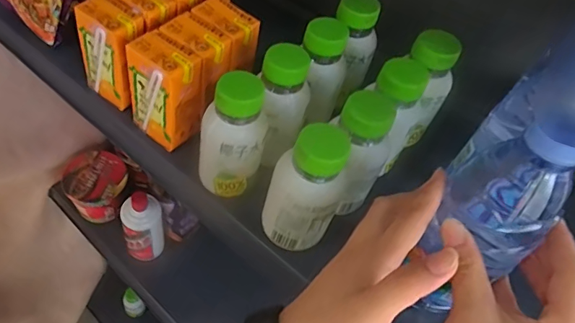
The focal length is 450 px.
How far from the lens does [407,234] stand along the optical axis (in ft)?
1.01

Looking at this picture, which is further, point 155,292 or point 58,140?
point 155,292

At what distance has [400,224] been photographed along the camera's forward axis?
313mm

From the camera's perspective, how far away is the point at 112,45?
42.8 centimetres

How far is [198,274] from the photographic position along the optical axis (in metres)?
1.12

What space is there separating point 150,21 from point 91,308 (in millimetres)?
1075

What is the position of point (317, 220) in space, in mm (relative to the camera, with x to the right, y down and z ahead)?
(23, 49, 379)

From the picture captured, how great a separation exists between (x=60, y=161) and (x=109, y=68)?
0.56m

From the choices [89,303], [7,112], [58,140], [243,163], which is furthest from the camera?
[89,303]

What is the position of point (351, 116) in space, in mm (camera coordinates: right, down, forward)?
(49, -36, 374)

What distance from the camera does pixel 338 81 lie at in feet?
1.51

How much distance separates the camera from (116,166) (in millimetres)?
900

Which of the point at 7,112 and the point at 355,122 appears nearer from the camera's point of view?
the point at 355,122

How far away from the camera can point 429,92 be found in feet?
1.51

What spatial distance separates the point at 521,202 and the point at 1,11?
0.64 meters

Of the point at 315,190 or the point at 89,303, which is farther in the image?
the point at 89,303

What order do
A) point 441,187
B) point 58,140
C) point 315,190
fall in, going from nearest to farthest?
point 441,187, point 315,190, point 58,140

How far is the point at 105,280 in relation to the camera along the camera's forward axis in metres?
1.25

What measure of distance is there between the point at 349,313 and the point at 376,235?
65 millimetres

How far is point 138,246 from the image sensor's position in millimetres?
861

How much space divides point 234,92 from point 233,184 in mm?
100

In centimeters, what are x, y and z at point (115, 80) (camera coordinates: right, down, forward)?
(-18.8, -8.9, 46.2)
